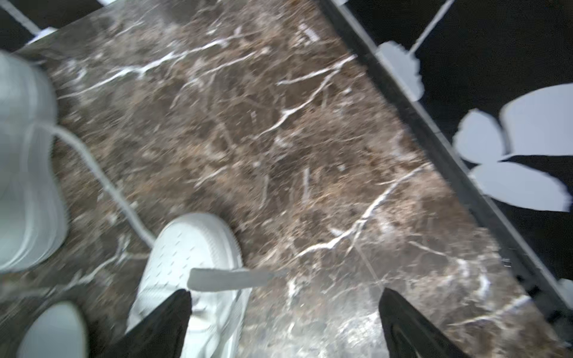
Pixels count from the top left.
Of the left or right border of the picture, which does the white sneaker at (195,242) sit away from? Right
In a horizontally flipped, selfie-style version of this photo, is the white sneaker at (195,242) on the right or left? Right
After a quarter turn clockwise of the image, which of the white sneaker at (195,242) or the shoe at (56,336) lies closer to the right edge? The white sneaker
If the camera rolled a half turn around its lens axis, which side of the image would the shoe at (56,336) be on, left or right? Right
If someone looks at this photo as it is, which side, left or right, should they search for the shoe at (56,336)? Left
